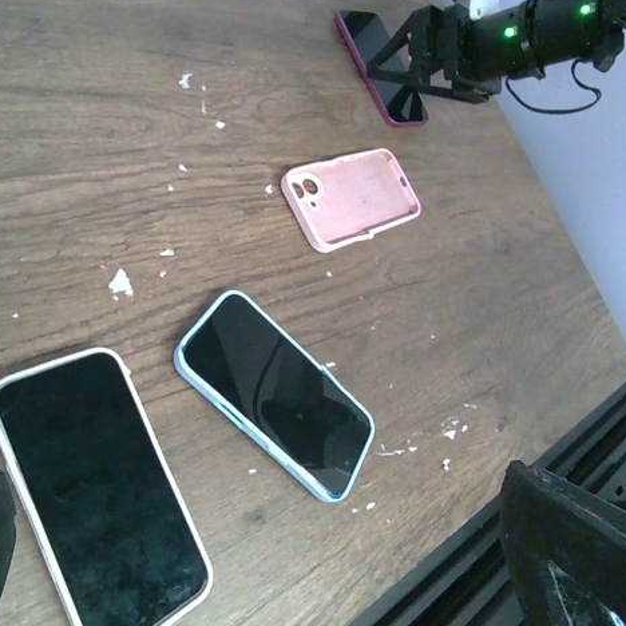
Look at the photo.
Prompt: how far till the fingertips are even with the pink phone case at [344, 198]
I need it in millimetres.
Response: Around 400 mm forward.

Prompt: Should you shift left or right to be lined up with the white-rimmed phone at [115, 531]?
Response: The white-rimmed phone at [115, 531]? left.

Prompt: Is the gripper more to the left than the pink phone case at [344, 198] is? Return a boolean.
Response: true

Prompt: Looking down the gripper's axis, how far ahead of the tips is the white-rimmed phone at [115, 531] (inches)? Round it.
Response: About 5 in.

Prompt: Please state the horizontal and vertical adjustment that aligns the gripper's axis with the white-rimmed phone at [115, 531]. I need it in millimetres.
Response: Shift 72 mm left and 148 mm down.

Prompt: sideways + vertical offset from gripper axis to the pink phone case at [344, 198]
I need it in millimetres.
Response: Shift 82 mm right and 37 mm down.

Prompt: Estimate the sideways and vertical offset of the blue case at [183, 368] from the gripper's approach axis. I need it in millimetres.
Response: Go 44 mm left and 99 mm down.

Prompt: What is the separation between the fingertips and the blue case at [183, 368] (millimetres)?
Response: approx 235 mm

